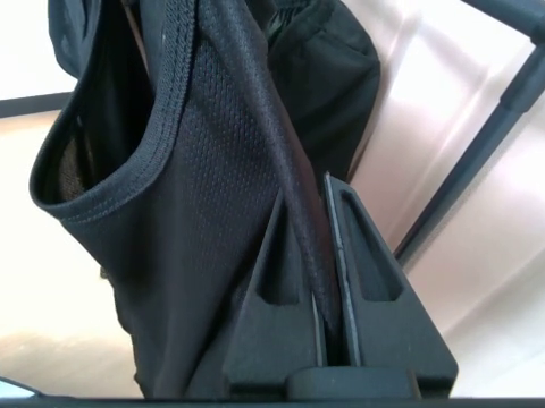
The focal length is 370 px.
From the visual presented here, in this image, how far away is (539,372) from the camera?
51.7cm

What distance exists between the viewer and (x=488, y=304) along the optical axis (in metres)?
0.60

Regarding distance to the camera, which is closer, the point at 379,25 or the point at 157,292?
the point at 157,292

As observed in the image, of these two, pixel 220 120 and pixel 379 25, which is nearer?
pixel 220 120

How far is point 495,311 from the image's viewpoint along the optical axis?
59.0 centimetres

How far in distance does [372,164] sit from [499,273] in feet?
0.90

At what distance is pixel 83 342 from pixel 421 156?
1007mm

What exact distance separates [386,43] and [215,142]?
20.67 inches

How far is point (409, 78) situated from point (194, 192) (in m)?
0.52

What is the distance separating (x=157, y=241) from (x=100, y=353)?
1.06 metres

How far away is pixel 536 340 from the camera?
519 millimetres

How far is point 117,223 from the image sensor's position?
0.437ft

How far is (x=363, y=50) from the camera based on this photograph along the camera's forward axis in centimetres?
51.6

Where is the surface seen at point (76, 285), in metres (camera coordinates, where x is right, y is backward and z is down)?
(-0.603, -1.153, 0.251)

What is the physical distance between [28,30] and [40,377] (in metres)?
1.17

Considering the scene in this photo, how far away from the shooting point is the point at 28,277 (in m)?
1.14

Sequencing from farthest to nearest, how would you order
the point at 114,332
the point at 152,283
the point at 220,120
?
the point at 114,332 > the point at 152,283 > the point at 220,120

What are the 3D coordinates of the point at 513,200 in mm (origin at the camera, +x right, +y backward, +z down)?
(338, -493, -6)

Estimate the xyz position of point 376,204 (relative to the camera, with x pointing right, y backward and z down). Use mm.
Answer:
(207, -715, 1)

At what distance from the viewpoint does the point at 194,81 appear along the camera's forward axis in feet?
0.34

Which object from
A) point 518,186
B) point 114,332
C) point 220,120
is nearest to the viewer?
point 220,120

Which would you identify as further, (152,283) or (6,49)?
(6,49)

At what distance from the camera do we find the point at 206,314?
142 mm
